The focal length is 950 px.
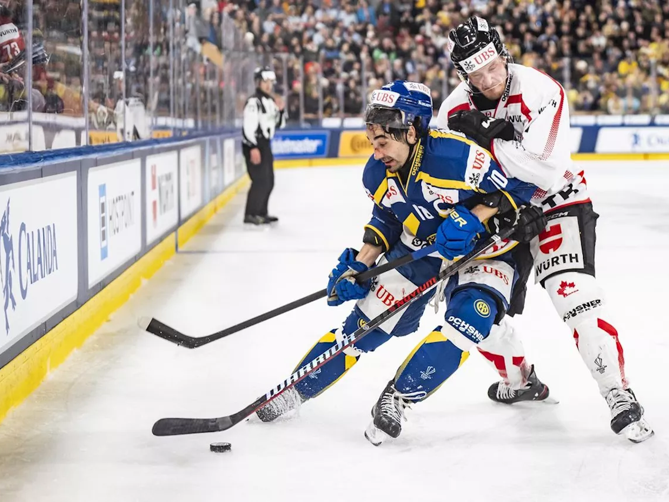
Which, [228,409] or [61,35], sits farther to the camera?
[61,35]

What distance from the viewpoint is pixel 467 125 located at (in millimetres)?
2870

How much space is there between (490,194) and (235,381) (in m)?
1.27

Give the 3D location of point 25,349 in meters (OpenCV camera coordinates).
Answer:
(-1.06, 0.34, 3.26)

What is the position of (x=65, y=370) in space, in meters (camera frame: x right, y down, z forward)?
(-1.03, 0.46, 3.65)

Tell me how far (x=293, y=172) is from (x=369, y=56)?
4026 millimetres

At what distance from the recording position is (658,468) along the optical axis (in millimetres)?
2534

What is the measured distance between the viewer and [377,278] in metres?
2.89

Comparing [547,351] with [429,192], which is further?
[547,351]

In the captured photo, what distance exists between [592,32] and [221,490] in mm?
18979

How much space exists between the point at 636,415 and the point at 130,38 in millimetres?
4131

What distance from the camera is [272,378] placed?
3574 mm

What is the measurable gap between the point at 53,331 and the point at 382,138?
1.69m

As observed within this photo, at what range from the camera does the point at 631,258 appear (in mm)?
6759

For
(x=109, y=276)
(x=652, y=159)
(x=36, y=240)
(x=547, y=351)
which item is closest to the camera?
(x=36, y=240)

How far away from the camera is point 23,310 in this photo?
3207mm

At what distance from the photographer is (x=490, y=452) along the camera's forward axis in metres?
2.70

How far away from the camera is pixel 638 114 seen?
17.5 meters

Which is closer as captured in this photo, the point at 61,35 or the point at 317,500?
the point at 317,500

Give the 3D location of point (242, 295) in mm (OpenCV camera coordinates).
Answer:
(-518, 251, 5364)

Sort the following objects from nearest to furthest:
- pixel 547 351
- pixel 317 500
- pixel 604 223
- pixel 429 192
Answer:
pixel 317 500, pixel 429 192, pixel 547 351, pixel 604 223

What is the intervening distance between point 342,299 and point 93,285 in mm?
1841

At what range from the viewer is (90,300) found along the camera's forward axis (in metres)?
4.31
